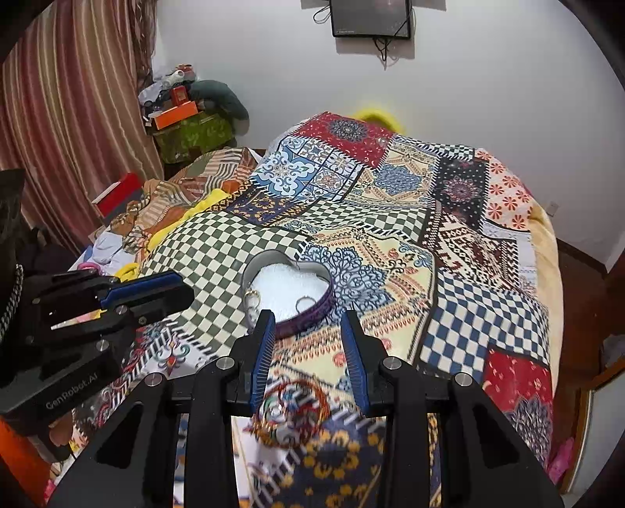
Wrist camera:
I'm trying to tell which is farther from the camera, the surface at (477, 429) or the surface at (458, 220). the surface at (458, 220)
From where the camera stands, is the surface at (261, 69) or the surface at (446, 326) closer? the surface at (446, 326)
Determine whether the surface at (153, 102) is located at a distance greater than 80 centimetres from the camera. yes
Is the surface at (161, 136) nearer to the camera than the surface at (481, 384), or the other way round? the surface at (481, 384)
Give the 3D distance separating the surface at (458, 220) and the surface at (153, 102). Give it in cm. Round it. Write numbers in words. one hundred ninety centimetres
